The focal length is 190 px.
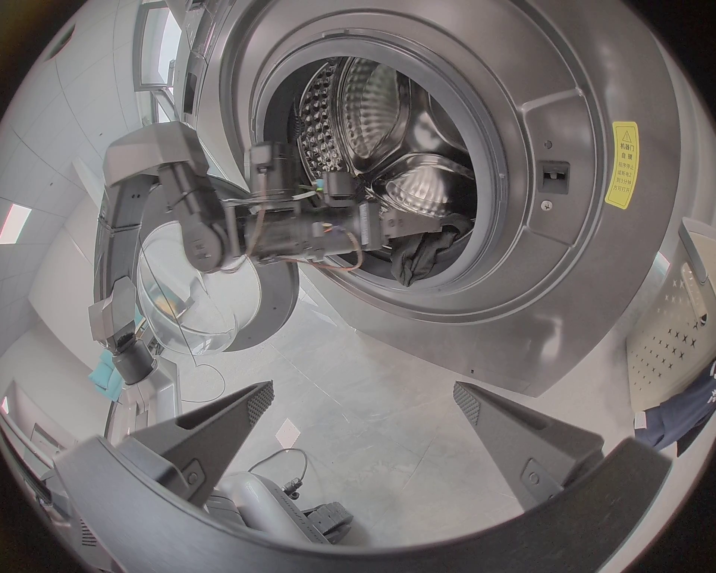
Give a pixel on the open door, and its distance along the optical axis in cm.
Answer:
(254, 299), 40.2 cm

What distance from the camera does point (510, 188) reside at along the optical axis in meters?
0.106

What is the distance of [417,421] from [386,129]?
2.278 ft

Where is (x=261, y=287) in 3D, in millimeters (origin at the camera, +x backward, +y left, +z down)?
(-392, 210, 4)

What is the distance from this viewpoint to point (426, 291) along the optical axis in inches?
10.21

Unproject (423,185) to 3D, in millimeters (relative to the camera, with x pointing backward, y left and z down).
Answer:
(-448, -166, -258)

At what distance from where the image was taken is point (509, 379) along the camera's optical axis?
0.295m

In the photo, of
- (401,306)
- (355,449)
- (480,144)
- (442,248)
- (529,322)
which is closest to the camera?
(480,144)

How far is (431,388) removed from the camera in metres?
0.445

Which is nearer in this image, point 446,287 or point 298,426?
point 446,287

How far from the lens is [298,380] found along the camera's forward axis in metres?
0.643

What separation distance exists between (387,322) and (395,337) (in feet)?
0.231

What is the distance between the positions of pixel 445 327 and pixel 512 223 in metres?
0.209

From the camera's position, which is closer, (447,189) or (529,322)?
(529,322)

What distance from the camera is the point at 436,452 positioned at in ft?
1.090

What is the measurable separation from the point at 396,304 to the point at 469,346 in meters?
0.150

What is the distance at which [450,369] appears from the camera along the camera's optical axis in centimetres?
45.6

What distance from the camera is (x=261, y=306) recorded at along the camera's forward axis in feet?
1.379
